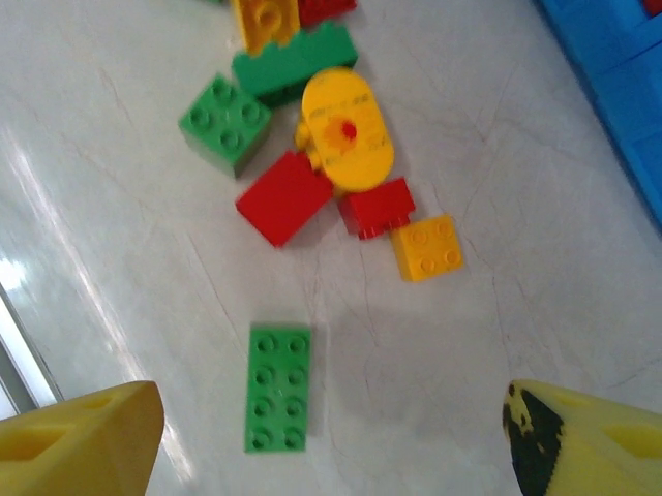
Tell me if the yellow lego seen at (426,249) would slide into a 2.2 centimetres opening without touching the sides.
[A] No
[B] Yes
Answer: A
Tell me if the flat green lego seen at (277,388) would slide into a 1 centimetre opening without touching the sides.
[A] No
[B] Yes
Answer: A
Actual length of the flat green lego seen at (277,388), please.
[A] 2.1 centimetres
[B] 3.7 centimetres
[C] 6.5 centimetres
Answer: C
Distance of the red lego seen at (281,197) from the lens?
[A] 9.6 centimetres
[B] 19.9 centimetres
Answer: B
